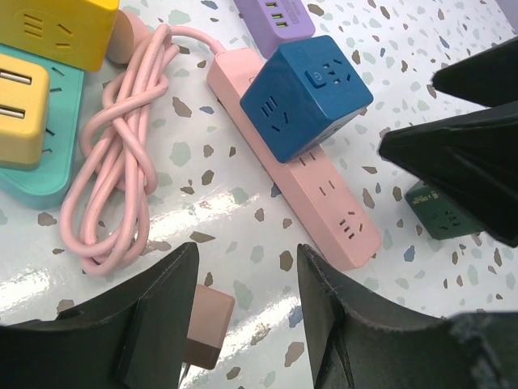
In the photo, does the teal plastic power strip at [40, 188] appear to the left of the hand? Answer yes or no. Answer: Yes.
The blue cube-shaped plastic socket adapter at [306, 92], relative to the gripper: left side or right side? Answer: Right, judging by the image.
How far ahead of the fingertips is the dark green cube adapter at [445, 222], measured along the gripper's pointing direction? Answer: About 9.6 cm.
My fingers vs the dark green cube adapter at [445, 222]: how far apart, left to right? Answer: About 17.9 cm right.
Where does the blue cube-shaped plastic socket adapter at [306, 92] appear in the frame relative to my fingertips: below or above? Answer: The blue cube-shaped plastic socket adapter at [306, 92] appears above the fingertips in the frame.
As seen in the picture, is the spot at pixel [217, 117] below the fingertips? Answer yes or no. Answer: No.
